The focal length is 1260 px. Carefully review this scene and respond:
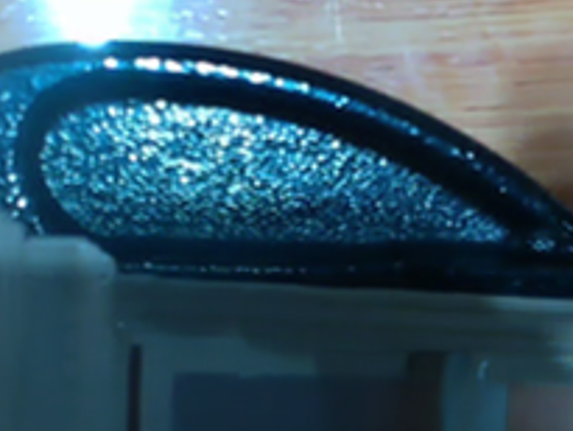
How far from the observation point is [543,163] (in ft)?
0.801

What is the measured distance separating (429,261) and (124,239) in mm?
53

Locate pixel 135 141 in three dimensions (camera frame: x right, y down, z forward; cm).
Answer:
(-2.6, -1.3, 21.3)

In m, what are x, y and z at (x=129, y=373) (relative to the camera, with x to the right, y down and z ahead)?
(-0.026, 0.026, 0.208)

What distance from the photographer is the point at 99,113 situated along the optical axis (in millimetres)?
212

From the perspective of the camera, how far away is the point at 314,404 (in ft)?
0.678

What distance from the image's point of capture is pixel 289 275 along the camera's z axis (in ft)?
0.716

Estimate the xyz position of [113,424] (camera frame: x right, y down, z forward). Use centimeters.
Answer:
(-2.8, 3.4, 20.6)

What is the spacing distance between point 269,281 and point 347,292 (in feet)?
0.052

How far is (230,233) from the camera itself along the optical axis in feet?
0.710

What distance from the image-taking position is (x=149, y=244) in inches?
8.44

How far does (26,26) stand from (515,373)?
0.104m

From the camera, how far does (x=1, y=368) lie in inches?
7.76

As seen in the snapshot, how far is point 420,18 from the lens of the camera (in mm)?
238

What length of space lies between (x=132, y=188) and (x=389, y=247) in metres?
0.045

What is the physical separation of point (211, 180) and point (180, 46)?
0.077 ft

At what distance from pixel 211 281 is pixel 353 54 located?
5.3cm

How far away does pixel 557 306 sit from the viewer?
0.210 m
